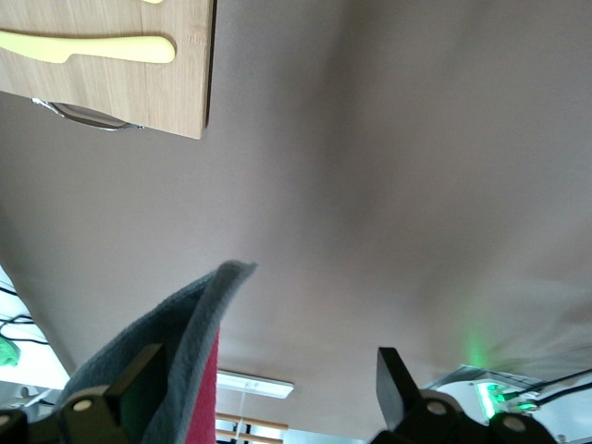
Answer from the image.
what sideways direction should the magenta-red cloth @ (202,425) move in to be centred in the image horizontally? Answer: right
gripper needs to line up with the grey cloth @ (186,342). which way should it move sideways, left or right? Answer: left
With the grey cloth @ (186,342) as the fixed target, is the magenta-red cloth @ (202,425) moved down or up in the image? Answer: up
